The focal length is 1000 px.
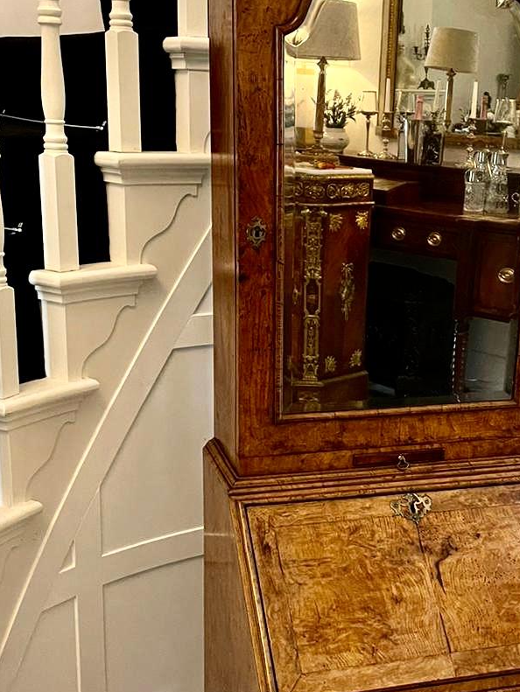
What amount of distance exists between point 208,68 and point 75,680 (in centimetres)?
123

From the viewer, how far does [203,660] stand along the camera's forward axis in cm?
216

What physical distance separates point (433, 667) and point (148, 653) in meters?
0.88

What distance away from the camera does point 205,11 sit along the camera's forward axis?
192 cm

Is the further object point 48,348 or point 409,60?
point 48,348

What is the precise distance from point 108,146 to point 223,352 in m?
0.53

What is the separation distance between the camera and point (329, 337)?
1594 millimetres

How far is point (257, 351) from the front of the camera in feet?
5.10

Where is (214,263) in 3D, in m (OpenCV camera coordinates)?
(-0.08, -0.14, 1.74)

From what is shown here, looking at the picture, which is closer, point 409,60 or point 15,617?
point 409,60

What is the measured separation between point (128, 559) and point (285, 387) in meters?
0.70

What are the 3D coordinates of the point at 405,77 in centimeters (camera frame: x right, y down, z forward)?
(23, -41, 157)

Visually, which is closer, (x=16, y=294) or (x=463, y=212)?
(x=463, y=212)

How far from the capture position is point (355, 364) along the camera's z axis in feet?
5.29

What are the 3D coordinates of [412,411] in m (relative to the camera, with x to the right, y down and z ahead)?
(0.25, 0.11, 1.63)

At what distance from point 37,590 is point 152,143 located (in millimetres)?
901

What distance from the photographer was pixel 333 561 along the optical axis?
5.04 feet

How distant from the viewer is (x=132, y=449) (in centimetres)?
204

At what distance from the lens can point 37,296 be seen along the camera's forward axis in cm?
201

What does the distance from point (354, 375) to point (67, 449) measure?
0.62 meters

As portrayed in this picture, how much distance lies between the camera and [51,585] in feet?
6.34
